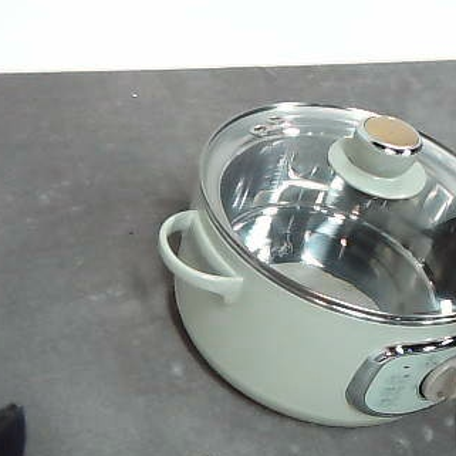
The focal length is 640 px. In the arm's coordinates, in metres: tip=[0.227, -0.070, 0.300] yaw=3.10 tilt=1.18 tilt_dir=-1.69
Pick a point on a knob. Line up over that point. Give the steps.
Knob: at (445, 382)
Where the gripper would land: below the picture
Error right in the picture ~ 0.172 m
Error up in the picture ~ 0.188 m
Picture right, in the arm's axes = (cos(yaw), sin(yaw)) = (cos(3.10), sin(3.10)) = (-0.999, 0.042)
Picture up, in the arm's axes = (-sin(yaw), cos(yaw)) = (-0.042, -0.999)
Move = error right * picture right + error up * picture up = 0.172 * (-0.999, 0.042) + 0.188 * (-0.042, -0.999) = (-0.180, -0.181) m
Goal = tip + move = (0.227, -0.070) + (-0.180, -0.181) = (0.047, -0.251) m
Distance to move = sqrt((-0.180)**2 + (-0.181)**2) = 0.255 m
Lined up before the move (within 0.02 m)? 0.255 >= 0.02, so no
